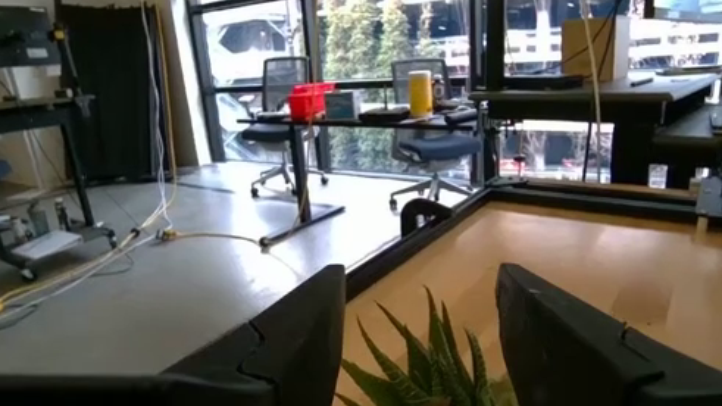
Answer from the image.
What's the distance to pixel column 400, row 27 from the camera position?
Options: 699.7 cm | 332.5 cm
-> 332.5 cm
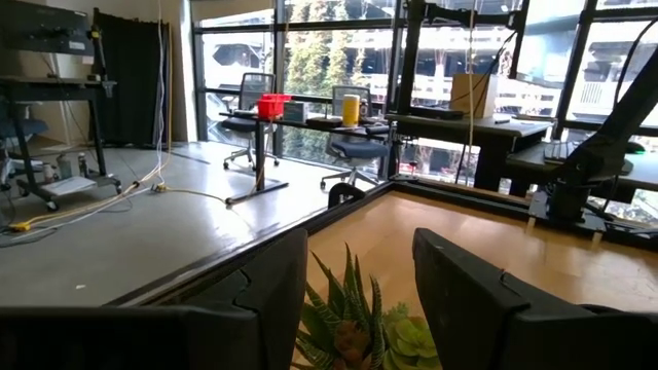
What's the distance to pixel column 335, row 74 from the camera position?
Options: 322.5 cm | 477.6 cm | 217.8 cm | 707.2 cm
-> 322.5 cm
